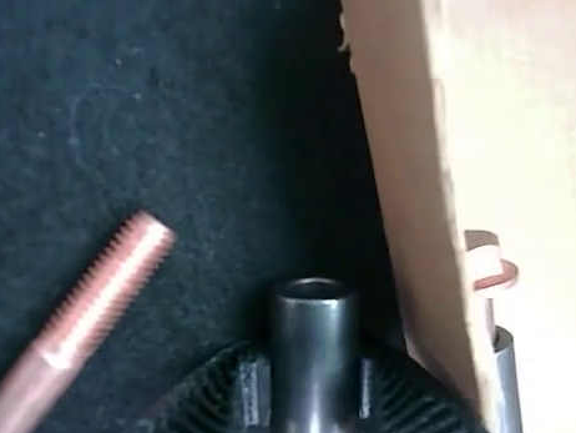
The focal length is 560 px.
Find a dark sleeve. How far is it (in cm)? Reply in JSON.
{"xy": [312, 335], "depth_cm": 11.3}
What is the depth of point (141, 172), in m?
0.116
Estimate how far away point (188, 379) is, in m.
0.104
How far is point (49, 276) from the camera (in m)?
0.115
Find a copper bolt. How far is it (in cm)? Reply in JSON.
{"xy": [62, 335], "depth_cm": 11.2}
